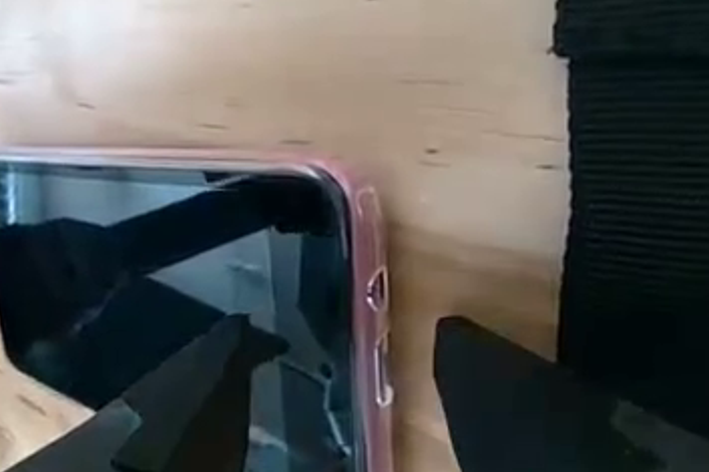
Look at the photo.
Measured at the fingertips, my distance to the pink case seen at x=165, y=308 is 5.5cm.
